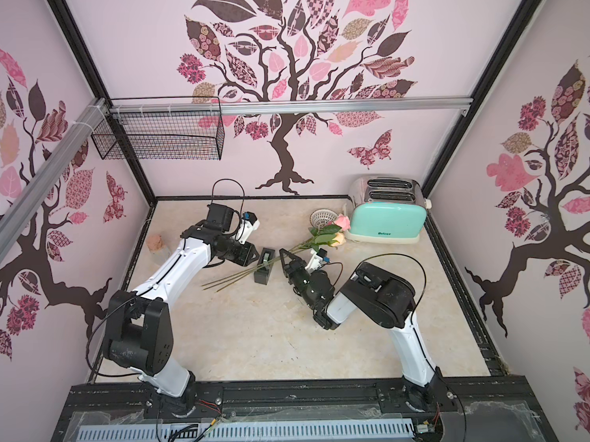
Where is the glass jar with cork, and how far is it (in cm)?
(156, 243), 94.8 cm
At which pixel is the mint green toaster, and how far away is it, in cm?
(386, 209), 97.5 cm
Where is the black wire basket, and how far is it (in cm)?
(166, 129), 95.7 cm
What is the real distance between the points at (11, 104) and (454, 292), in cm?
131.0
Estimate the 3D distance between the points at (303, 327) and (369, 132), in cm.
73.0
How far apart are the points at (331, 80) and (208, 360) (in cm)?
93.4
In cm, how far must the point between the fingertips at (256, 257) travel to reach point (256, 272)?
9.7
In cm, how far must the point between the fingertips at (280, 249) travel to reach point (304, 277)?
12.7
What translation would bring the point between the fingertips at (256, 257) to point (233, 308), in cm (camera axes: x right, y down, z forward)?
-7.7, 17.2, 5.3
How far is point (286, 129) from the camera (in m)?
1.044
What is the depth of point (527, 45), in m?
0.781
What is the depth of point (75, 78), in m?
0.819
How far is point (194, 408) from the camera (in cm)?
73.3
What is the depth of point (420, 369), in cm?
62.5
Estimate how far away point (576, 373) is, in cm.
65.1
